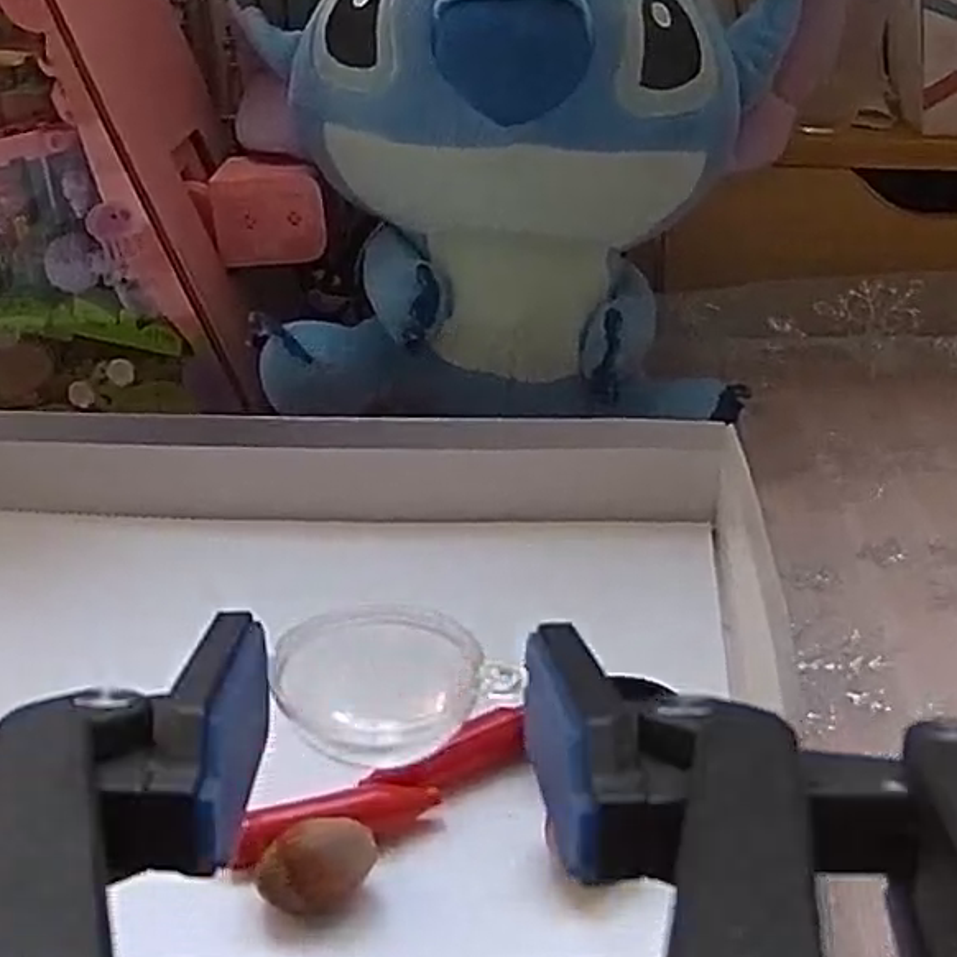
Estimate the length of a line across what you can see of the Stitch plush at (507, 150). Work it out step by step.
Real span ≈ 17.1 cm
Opposite edges: (297, 150), (778, 152)
Apparent span = √((778 − 297)² + (152 − 150)²) = 481 px
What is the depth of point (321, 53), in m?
0.39
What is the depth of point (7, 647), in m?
0.31
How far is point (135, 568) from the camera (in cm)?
35.2
